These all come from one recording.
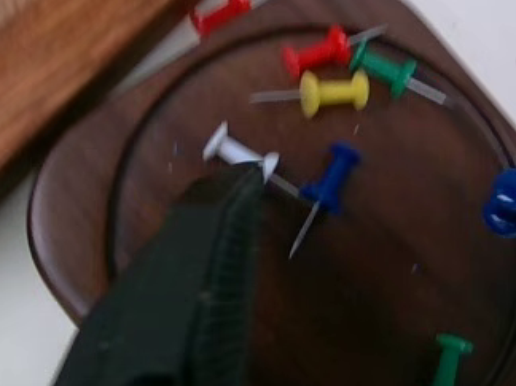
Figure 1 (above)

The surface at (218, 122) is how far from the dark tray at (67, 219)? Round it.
About 3 centimetres

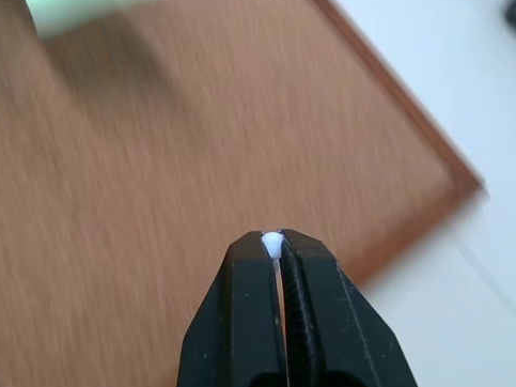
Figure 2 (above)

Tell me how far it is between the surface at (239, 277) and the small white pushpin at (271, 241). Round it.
About 2 centimetres

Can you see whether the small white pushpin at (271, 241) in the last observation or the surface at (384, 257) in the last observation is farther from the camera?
The surface at (384, 257) in the last observation

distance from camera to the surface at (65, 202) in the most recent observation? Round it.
About 16 centimetres

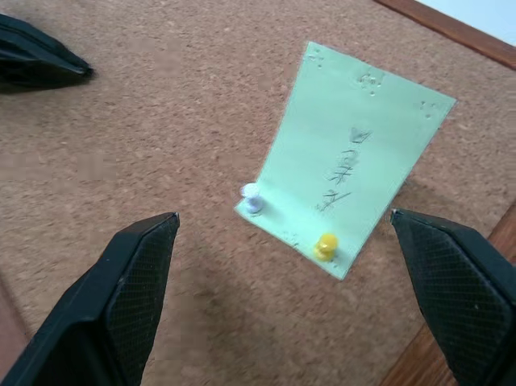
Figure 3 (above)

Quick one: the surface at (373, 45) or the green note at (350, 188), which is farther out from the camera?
The surface at (373, 45)

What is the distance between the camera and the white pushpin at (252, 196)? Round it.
About 12 centimetres

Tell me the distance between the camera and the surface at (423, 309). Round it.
About 9 centimetres

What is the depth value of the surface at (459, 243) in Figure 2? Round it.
About 25 centimetres

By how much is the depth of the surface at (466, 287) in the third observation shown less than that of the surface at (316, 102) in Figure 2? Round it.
18 centimetres

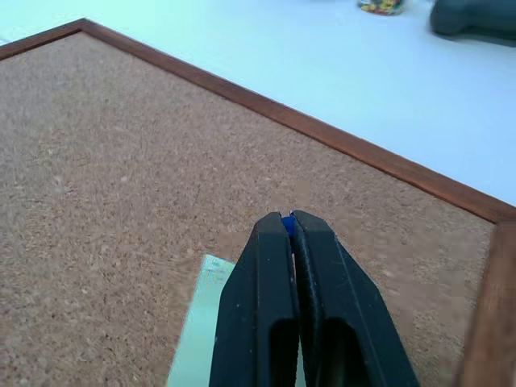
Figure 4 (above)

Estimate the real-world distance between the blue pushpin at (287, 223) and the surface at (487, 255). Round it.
About 12 centimetres

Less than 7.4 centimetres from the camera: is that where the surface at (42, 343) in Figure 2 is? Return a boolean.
False

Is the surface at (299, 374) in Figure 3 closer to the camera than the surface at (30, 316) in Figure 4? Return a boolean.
True

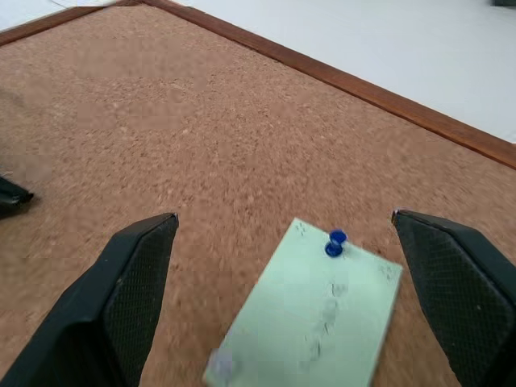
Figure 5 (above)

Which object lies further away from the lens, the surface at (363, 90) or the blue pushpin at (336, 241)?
The surface at (363, 90)

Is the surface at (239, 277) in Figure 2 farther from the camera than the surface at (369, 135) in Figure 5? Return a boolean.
False

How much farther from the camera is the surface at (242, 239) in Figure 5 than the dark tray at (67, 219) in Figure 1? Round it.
3 centimetres

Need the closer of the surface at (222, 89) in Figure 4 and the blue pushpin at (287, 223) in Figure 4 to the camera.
The blue pushpin at (287, 223) in Figure 4

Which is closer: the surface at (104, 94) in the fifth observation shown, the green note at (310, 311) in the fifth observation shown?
The green note at (310, 311) in the fifth observation shown

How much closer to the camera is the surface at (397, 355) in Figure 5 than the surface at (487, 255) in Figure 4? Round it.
4 centimetres

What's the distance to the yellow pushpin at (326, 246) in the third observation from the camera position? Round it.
About 11 centimetres

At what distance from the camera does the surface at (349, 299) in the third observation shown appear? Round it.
About 11 centimetres

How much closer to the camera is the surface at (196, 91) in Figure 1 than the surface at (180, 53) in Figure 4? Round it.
15 centimetres

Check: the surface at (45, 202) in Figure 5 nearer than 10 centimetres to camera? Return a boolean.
False

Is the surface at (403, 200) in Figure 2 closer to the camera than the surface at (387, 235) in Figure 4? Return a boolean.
False

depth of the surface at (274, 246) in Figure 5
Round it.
About 14 centimetres

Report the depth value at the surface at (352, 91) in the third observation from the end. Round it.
About 12 centimetres

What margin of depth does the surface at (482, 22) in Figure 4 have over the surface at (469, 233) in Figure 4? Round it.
About 15 centimetres

